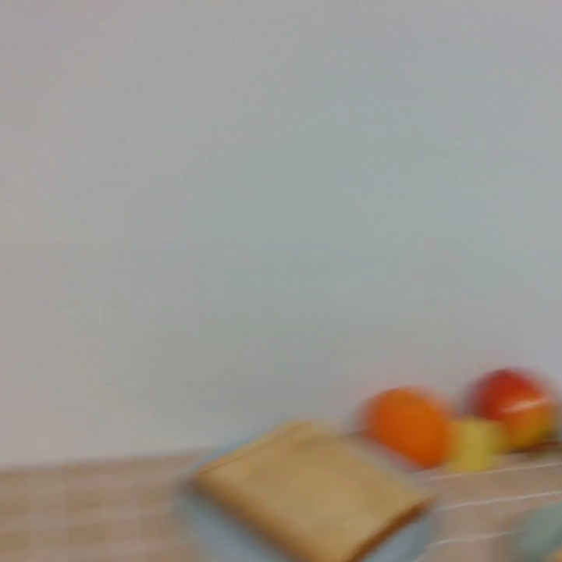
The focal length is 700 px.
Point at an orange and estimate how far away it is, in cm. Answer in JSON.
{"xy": [404, 418], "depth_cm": 59.9}
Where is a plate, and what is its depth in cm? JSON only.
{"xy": [221, 535], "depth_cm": 48.1}
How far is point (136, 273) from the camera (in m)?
0.534
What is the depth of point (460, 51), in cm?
58.5
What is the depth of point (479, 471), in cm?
62.4
